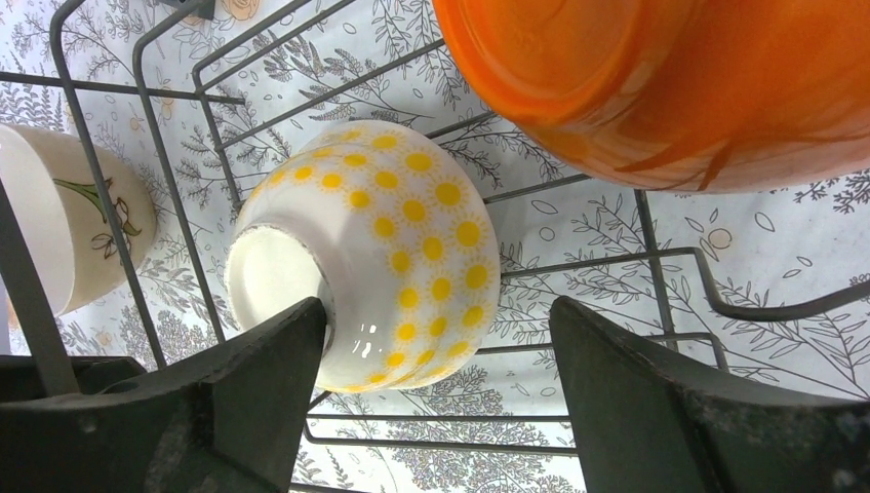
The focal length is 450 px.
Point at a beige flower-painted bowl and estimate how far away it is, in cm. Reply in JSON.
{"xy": [366, 235], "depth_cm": 13.3}
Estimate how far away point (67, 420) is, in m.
0.048
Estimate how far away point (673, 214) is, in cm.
16.3
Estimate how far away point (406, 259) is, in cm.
13.7
